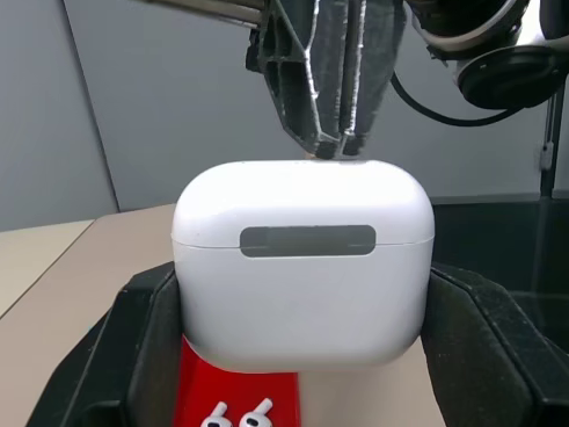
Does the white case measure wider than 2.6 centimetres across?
Yes
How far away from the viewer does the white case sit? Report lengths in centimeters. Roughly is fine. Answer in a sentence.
I'd say 8 centimetres.
